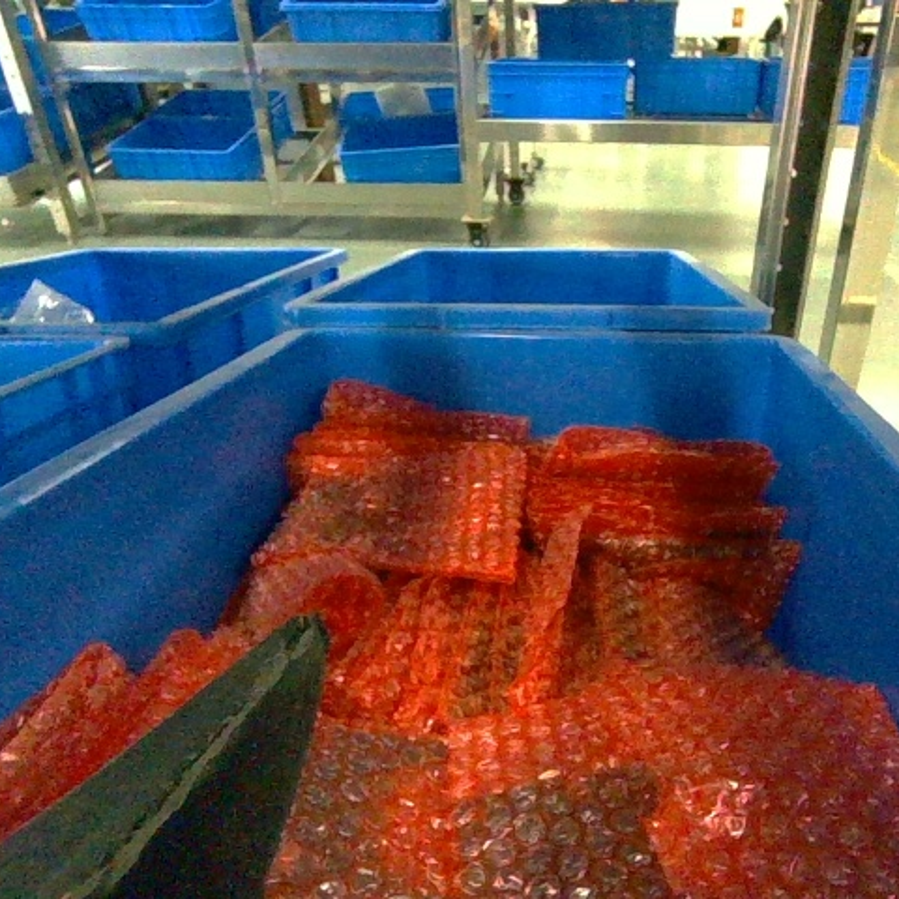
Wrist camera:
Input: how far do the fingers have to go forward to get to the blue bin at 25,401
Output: 292 millimeters
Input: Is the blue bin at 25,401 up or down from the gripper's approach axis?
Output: Down
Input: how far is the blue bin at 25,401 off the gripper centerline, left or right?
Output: Left: 303 millimeters
